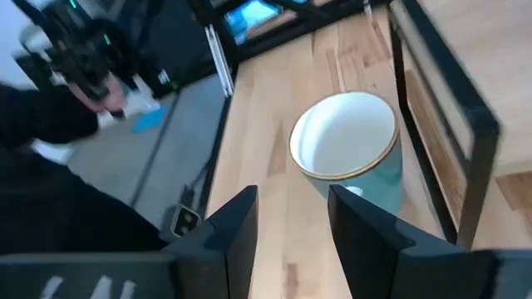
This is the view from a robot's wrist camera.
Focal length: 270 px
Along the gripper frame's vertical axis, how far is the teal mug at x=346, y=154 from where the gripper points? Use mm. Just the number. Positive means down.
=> +25
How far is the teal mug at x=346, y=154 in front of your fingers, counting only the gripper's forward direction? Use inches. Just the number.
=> 4.4
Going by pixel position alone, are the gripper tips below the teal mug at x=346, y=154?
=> yes
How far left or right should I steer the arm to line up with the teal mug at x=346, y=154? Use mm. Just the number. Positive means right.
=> +51
